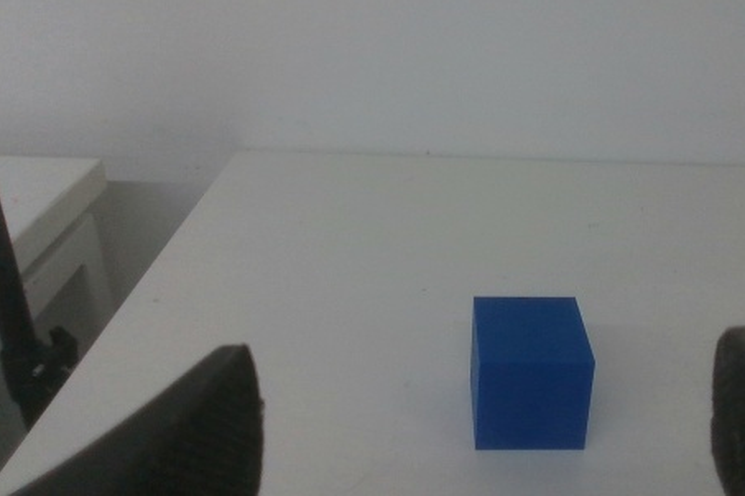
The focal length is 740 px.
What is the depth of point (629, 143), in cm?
63.8
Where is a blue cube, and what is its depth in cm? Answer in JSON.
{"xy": [530, 370], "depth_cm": 32.0}
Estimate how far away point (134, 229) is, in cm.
70.2
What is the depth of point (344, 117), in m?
0.639
